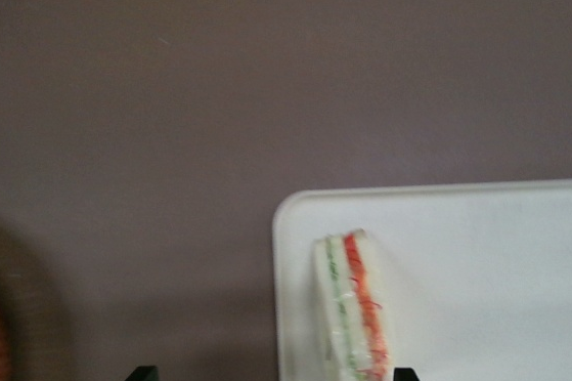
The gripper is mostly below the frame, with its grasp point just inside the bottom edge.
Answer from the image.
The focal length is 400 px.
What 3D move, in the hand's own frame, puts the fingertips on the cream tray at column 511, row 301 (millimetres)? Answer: It's 204 millimetres right, 35 millimetres down and 204 millimetres forward.
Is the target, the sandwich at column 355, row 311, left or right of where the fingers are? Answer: Confirmed: right.
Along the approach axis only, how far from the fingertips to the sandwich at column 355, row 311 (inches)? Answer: Looks like 5.7 inches.
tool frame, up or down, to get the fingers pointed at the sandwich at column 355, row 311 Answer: In the gripper frame, the vertical direction toward the sandwich at column 355, row 311 is down.
